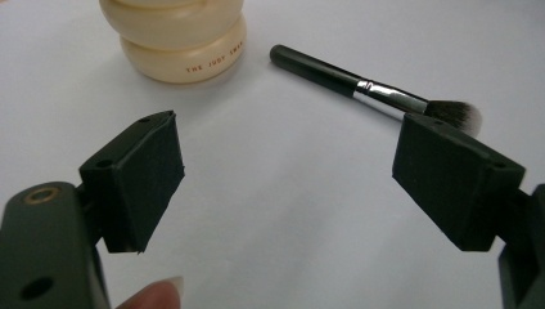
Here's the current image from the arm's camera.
Tip to tip, the brush ferrule at 375,93 measures about 5.0 centimeters.
The true width of the brush ferrule at 375,93 is 1.9 centimeters.
The distance between the lens and the brush ferrule at 375,93 is 20.7 centimeters.
